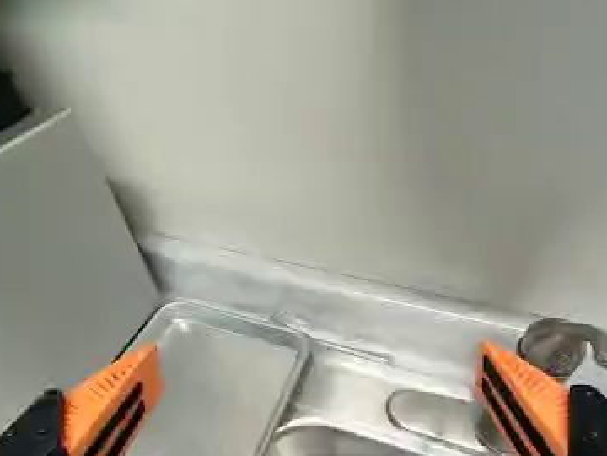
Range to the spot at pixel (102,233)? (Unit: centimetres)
About 48.2 centimetres.

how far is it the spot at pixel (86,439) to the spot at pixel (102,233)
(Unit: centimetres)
About 40.3 centimetres.

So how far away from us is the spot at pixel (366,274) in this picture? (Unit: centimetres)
About 51.3 centimetres.

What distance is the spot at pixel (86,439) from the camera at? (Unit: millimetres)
About 121 millimetres.

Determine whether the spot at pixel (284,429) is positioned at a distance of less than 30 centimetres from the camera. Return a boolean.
False

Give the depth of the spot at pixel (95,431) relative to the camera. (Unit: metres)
About 0.125 metres.

